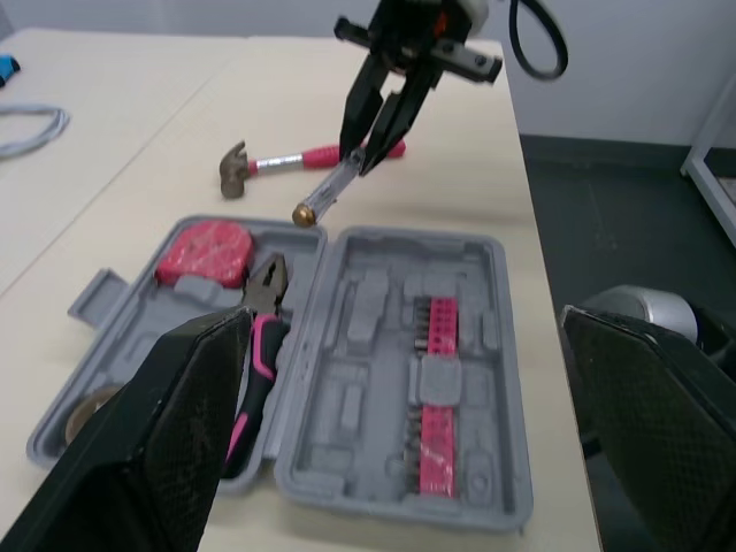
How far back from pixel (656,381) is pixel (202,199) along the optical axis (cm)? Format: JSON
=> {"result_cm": 33.6}
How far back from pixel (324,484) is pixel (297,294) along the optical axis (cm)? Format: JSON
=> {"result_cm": 8.8}
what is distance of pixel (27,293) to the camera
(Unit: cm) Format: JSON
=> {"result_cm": 32.5}
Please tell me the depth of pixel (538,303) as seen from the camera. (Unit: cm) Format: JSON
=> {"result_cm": 31.4}
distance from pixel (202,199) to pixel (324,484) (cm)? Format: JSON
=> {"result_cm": 29.0}
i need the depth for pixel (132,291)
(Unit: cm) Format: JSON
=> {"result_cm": 29.5}
